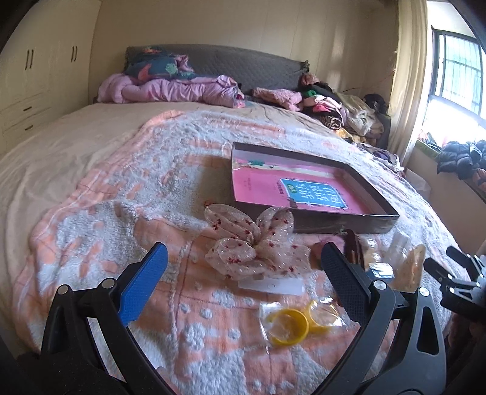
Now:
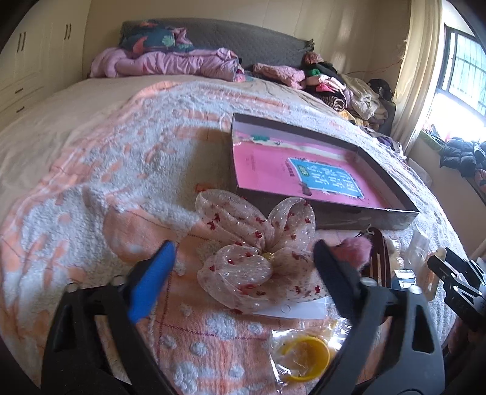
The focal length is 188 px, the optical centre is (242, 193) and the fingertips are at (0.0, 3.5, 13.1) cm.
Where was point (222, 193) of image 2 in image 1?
[222, 206]
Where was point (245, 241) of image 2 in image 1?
[239, 237]
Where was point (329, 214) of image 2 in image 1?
[310, 220]
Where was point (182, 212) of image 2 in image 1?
[195, 221]
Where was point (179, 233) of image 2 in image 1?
[193, 234]
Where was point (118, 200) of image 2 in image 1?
[146, 211]
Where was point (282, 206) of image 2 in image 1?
[267, 213]
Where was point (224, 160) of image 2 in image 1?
[226, 182]
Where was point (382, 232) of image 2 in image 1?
[360, 234]
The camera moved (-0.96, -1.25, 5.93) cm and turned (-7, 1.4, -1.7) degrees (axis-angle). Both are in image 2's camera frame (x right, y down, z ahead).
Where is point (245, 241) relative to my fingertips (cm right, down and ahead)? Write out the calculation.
Match in image 1: (239, 237)
Lens distortion: small
Corrected for the turn = (239, 237) rotated by (7, -1.4, 1.7) degrees = (234, 213)
Shift in y = 213 - 241 = -28 px
Pixels from centre = 213 - 193 = 20 px
Depth = (focal length · move down - pixels from centre · move ahead) / shift = (188 · (-1.25) - 20 · 5.93) / (-28) = (-235 - 118.6) / (-28) = -353.6 / (-28) = 12.6 cm
Right of the camera = (x - centre x) · depth / focal length = (245 - 242) · 12.6 / 188 = 0.2 cm
Down from the camera = (y - centre y) · depth / focal length = (241 - 193) · 12.6 / 188 = 3.2 cm
Offset = (right, down, depth) - fingertips = (0.2, 3.2, 12.6) - (0.0, 3.5, 13.1) = (0.2, -0.3, -0.5) cm
Between the fingers? yes
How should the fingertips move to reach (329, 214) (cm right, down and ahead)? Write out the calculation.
Match in image 1: (310, 220)
Lens distortion: too large to triangulate
Depth by eye ≈ 17.1 cm
Right of the camera ≈ 8.7 cm
Down from the camera ≈ 2.0 cm
Offset = (right, down, depth) - fingertips = (8.7, 2.0, 17.1) - (0.0, 3.5, 13.1) = (8.7, -1.5, 4.0) cm
Between the fingers? no
